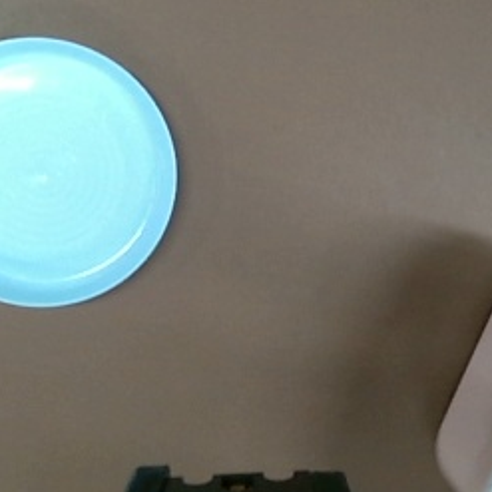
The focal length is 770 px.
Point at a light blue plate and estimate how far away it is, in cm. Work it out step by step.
Location: (36, 158)
Opposite edges: (37, 38), (37, 305)
Size in the image = 305 - 38 = 267 px
True size: about 18.5 cm
Distance from the camera = focal length * true size / size in the image = 770 * 18.5 / 267 = 53.4 cm
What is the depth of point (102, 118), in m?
0.547
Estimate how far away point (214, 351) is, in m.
0.594
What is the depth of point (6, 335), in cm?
55.9
